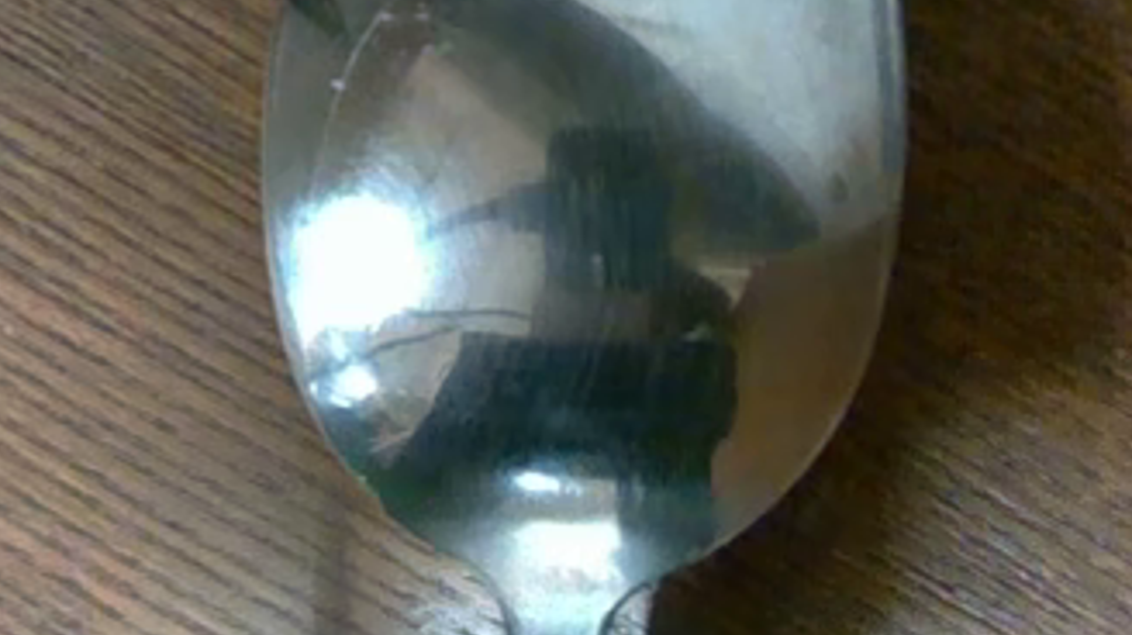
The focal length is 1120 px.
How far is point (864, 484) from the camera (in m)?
0.09
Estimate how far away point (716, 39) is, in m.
0.07
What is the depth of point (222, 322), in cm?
9.4
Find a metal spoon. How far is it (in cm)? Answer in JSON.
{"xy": [584, 146], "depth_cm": 6.6}
